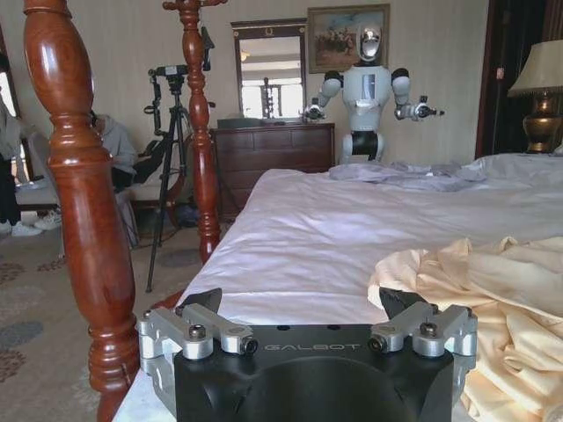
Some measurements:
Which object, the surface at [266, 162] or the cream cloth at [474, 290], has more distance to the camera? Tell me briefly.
The surface at [266, 162].
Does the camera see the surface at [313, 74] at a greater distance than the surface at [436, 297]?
Yep.
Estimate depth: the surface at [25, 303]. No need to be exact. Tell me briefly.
6 ft from the camera.
